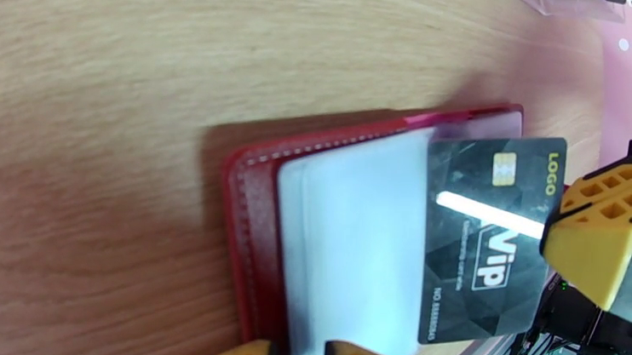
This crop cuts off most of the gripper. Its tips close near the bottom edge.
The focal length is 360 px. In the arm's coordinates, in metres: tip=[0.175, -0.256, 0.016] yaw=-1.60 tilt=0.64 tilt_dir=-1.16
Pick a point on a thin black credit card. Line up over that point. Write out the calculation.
Thin black credit card: pixel (493, 194)
Spot straight below the gripper: (295, 347)
Error right in the picture ≈ 0.070 m
Error up in the picture ≈ 0.038 m
Picture right, in the arm's axes = (cos(yaw), sin(yaw)) = (cos(-1.60), sin(-1.60)) = (-0.029, -1.000)
Picture up, in the arm's axes = (-sin(yaw), cos(yaw)) = (1.000, -0.029)
Move = error right × picture right + error up × picture up = 0.070 × (-0.029, -1.000) + 0.038 × (1.000, -0.029) = (0.036, -0.071) m
New position = tip + move = (0.175, -0.256) + (0.036, -0.071) = (0.211, -0.327) m
Distance to move = √(0.036² + (-0.071)²) = 0.080 m
Lined up to begin with (within 0.02 m)? 0.080 ≥ 0.02, so no
